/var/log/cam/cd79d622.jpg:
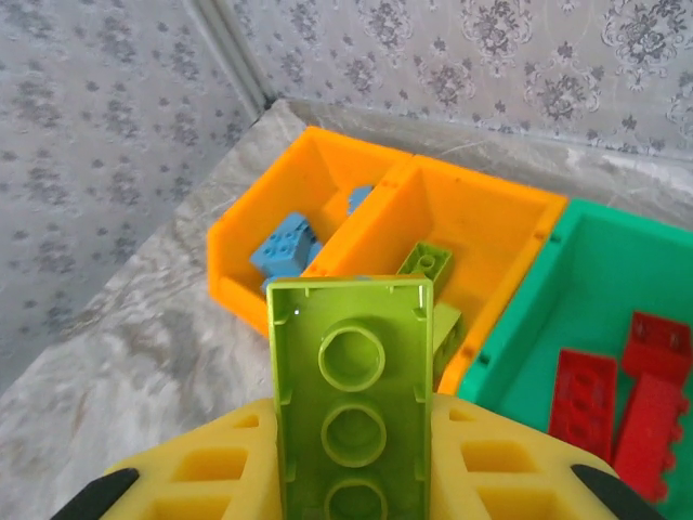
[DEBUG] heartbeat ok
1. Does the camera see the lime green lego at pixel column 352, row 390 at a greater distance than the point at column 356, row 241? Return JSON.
{"value": false}
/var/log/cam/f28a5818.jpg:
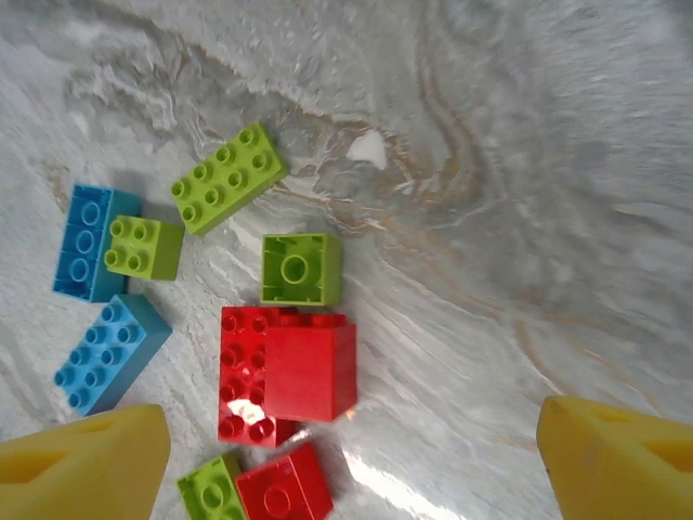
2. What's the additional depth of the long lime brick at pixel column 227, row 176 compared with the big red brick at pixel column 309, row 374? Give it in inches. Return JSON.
{"value_in": 1.7}
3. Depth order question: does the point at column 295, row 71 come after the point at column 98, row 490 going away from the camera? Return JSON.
{"value": true}
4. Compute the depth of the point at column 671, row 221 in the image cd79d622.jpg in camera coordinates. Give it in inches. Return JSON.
{"value_in": 12.6}
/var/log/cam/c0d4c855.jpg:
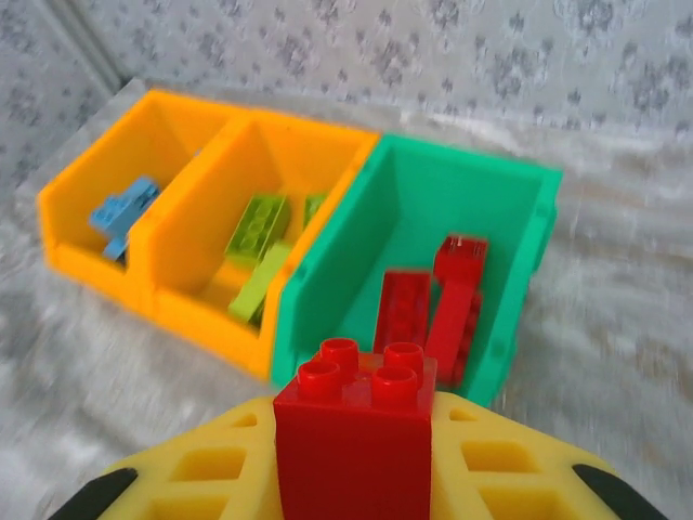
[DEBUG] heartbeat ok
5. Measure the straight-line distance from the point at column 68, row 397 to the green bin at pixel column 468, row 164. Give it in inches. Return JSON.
{"value_in": 13.3}
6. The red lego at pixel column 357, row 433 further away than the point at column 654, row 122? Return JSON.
{"value": false}
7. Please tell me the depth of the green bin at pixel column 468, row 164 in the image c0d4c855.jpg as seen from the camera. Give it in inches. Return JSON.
{"value_in": 10.7}
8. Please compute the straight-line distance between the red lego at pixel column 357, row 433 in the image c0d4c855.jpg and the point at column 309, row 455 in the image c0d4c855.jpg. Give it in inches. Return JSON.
{"value_in": 0.4}
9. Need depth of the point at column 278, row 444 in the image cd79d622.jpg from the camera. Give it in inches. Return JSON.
{"value_in": 2.8}
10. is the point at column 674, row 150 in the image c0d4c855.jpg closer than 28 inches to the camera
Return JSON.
{"value": true}
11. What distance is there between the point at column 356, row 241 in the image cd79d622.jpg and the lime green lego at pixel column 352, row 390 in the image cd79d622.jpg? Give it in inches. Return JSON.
{"value_in": 9.0}
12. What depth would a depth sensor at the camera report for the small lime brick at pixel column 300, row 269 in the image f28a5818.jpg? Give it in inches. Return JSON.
{"value_in": 7.9}
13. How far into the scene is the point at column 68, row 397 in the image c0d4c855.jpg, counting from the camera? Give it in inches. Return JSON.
{"value_in": 12.5}
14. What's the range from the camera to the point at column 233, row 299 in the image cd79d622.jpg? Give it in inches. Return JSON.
{"value_in": 14.3}
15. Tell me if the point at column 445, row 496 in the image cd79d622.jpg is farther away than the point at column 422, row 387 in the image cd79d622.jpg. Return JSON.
{"value": false}
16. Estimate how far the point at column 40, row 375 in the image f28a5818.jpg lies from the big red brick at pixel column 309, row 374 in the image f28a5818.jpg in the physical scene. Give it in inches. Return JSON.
{"value_in": 8.1}
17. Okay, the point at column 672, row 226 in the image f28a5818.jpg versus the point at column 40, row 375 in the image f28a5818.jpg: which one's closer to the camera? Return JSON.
{"value": "point at column 672, row 226 in the image f28a5818.jpg"}
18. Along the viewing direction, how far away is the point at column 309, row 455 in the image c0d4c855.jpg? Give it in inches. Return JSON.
{"value_in": 3.0}
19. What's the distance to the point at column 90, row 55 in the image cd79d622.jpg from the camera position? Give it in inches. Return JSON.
{"value_in": 18.4}
